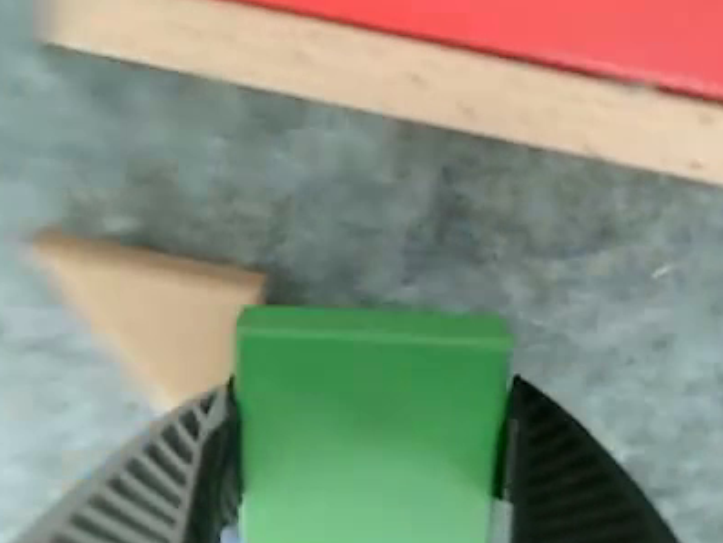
Input: What distance separates point (687, 119) from the camera, in cm?
Output: 10.8
Input: Not the pixel distance, the real one: how far is point (299, 132) from point (720, 303), in cm?
Output: 7.0
Input: For this image, determine the depth of point (148, 73). (in cm)
Output: 11.6
Input: what depth is point (488, 338) at
(in cm)
Output: 10.9
Input: Which is nearest the camera out of point (6, 432) and point (299, 132)?
Output: point (299, 132)
Input: Find the difference in distance from the camera, point (720, 303) versus point (707, 40). (in cm)
Output: 2.5
